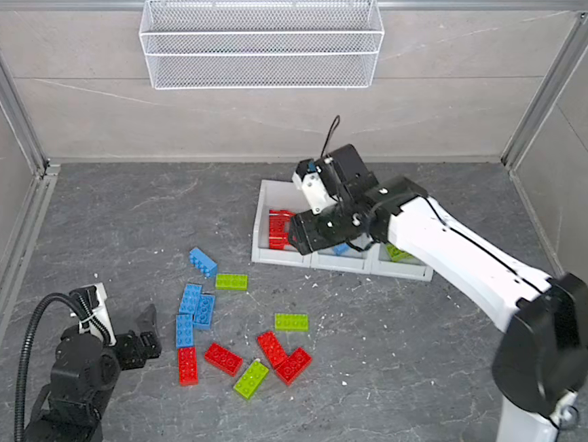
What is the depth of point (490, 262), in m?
0.533
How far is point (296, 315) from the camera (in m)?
0.956
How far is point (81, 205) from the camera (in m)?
1.150
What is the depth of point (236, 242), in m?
1.080
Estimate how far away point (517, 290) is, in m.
0.507
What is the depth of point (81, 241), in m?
1.083
